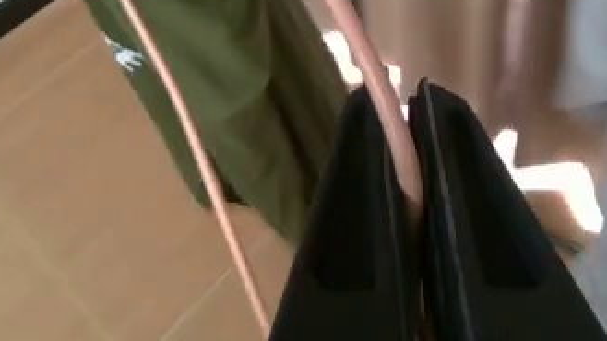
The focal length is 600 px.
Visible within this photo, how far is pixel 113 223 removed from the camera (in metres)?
1.362

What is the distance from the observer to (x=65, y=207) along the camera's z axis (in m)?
1.416

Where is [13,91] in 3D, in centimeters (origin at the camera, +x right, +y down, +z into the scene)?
(-75.8, -21.2, 163.2)

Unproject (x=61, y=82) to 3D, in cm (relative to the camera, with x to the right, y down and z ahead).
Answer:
(-63.0, -23.5, 161.7)

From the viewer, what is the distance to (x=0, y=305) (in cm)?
133.2

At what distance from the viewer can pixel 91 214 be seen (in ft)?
4.551

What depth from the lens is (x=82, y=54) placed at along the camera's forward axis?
165.3cm

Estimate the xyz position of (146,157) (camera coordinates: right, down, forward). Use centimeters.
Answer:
(-35.9, -3.2, 142.9)

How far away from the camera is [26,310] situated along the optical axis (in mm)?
1312

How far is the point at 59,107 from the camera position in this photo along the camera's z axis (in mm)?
1572

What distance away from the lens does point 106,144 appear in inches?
58.11

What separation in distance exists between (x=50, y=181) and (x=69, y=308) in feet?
1.087

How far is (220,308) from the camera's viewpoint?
120.2cm
